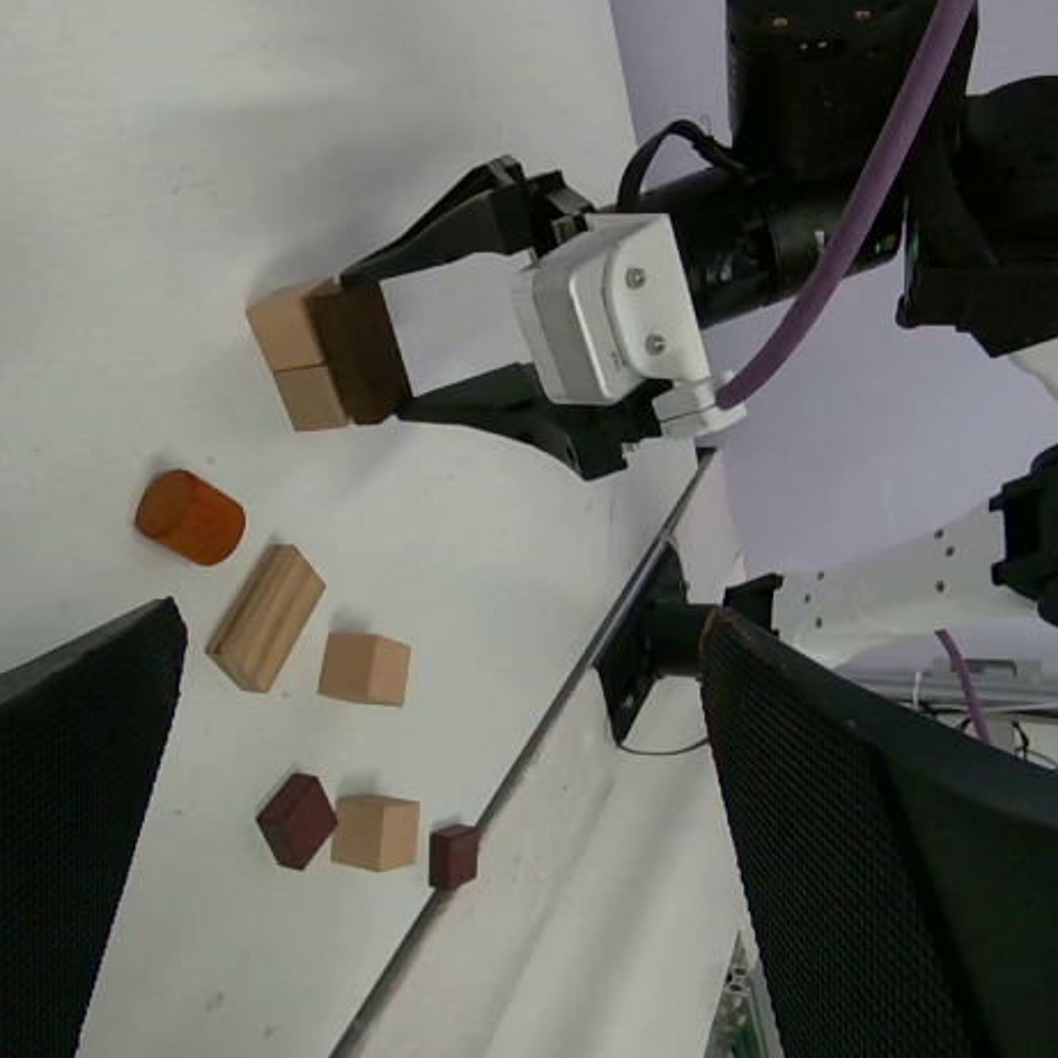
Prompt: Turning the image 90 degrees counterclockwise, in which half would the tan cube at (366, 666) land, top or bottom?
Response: Bottom.

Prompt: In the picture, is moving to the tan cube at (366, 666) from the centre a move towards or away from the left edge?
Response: Towards.

